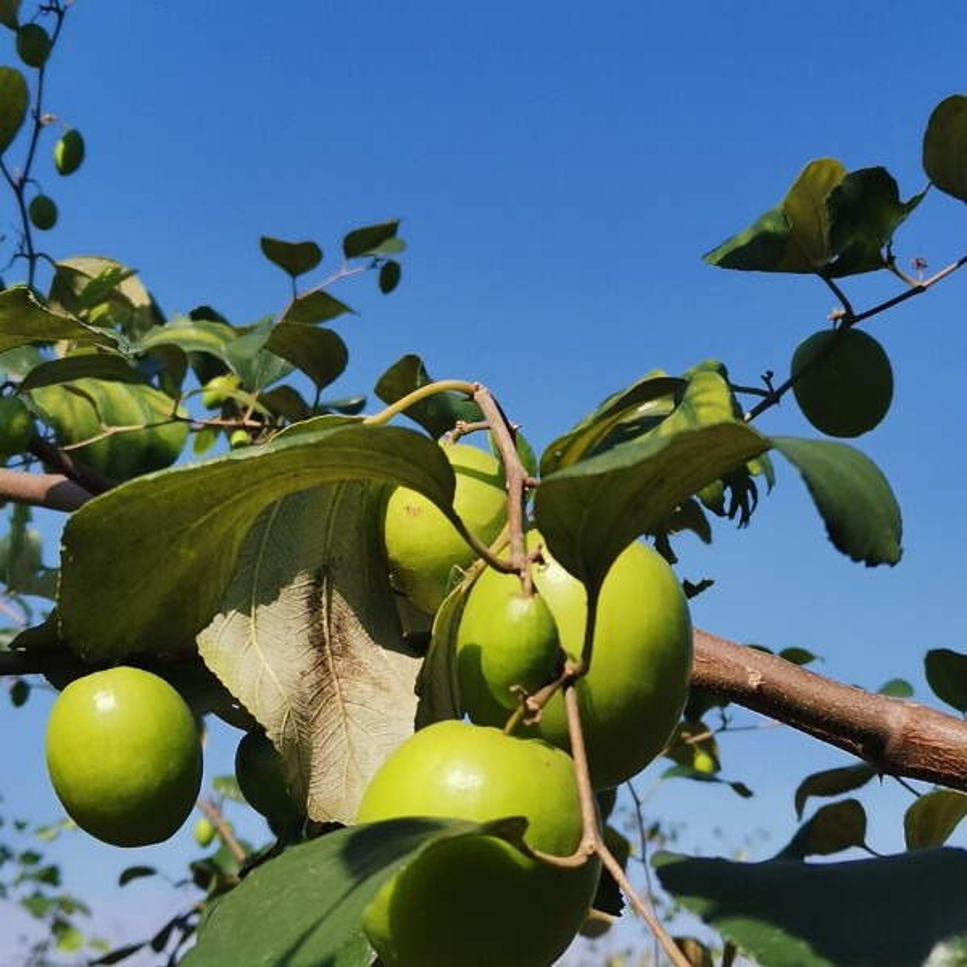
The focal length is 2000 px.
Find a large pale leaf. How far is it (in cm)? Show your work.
Location: (207, 531)
Endpoints: (58, 608), (419, 434)
Apparent size = sqrt((419 - 58)**2 + (608 - 434)**2) = 401 px
Real size ~ 6.9 cm
Distance = focal length * real size / apparent size = 2000 * 6.9 / 401 = 34.4 cm
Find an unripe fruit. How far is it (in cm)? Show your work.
Location: (619, 659)
Endpoints: (539, 534), (632, 776)
Apparent size = sqrt((632 - 539)**2 + (776 - 534)**2) = 259 px
Real size ~ 4.5 cm
Distance = focal length * real size / apparent size = 2000 * 4.5 / 259 = 34.7 cm
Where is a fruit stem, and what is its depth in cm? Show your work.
Location: (421, 395)
Endpoints: (363, 421), (477, 384)
Apparent size = sqrt((477 - 363)**2 + (421 - 384)**2) = 120 px
Real size ~ 2.4 cm
Distance = focal length * real size / apparent size = 2000 * 2.4 / 120 = 40.0 cm
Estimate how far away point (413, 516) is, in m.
0.400
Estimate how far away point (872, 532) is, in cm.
28.5
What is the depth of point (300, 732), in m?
0.389
